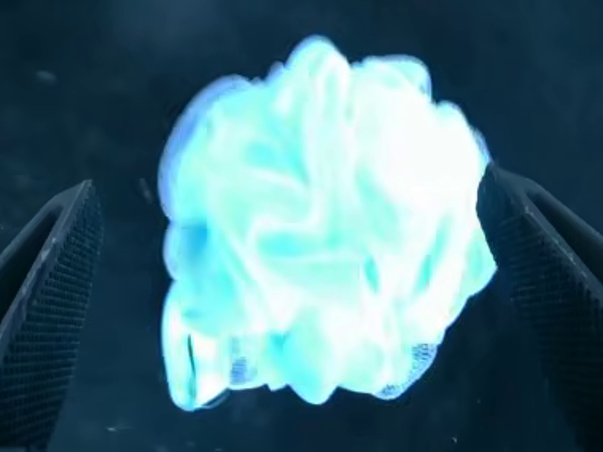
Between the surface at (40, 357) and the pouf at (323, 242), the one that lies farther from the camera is the pouf at (323, 242).
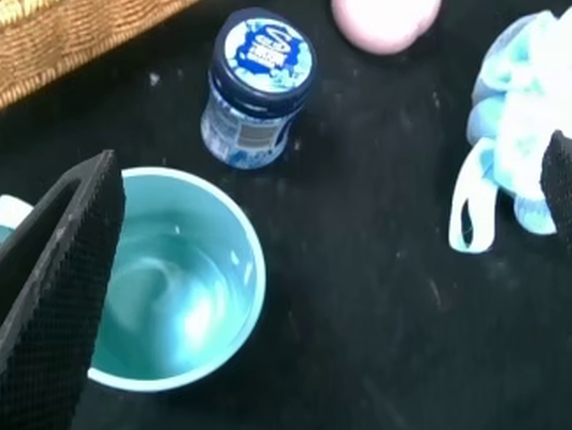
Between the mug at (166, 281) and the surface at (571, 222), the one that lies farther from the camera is the mug at (166, 281).
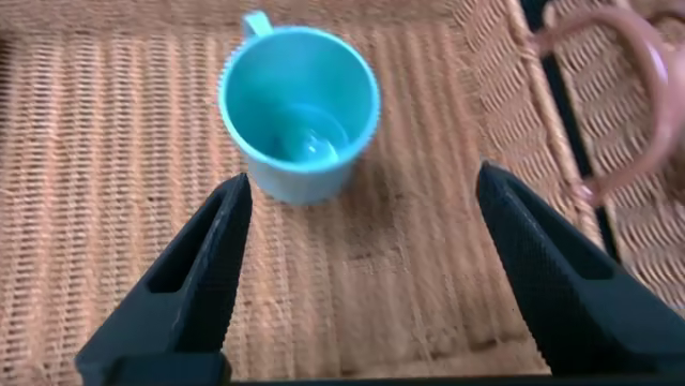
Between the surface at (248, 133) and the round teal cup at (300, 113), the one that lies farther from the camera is the round teal cup at (300, 113).
